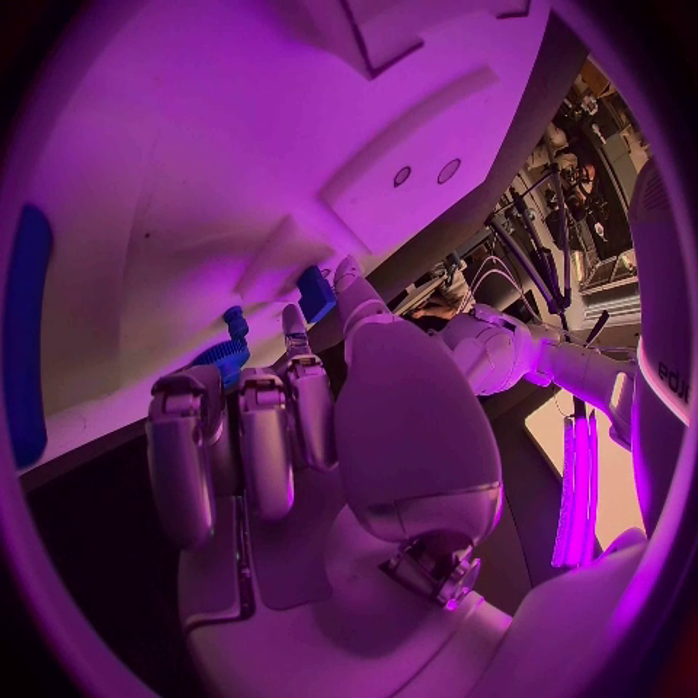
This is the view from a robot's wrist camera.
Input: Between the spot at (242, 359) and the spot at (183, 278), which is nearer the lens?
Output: the spot at (183, 278)
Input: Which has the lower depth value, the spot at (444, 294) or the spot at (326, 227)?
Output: the spot at (326, 227)
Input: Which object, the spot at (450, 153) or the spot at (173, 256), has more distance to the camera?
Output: the spot at (450, 153)
